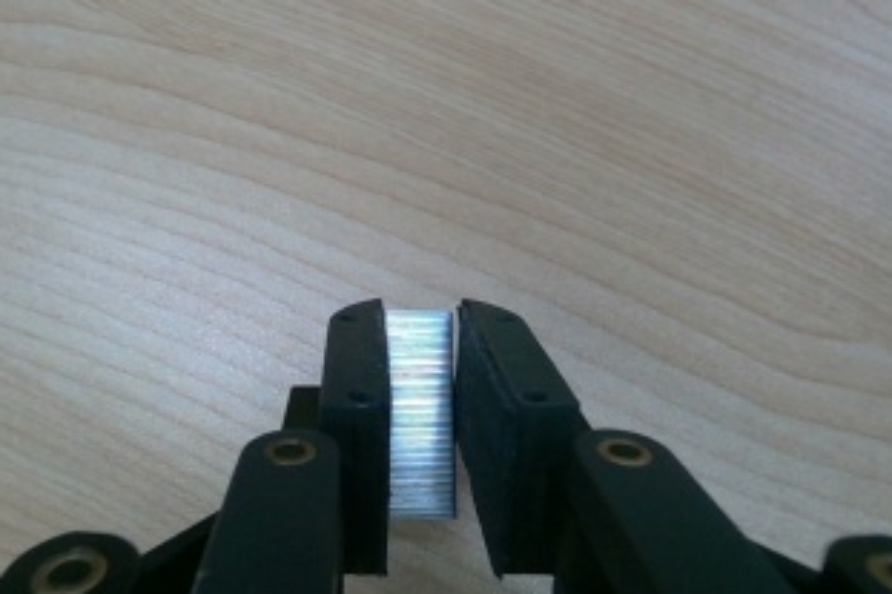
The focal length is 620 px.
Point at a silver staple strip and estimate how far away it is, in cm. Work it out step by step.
Position in the image: (417, 328)
Opposite edges: (418, 310), (421, 517)
Span in pixels = √((421 - 418)² + (517 - 310)²) = 207 px
Physical span ≈ 3.4 cm
Distance from the camera = focal length · physical span / span in pixels = 620 · 3.4 / 207 = 10.2 cm
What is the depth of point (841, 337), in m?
0.125
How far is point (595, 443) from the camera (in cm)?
7.2
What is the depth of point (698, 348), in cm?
12.5
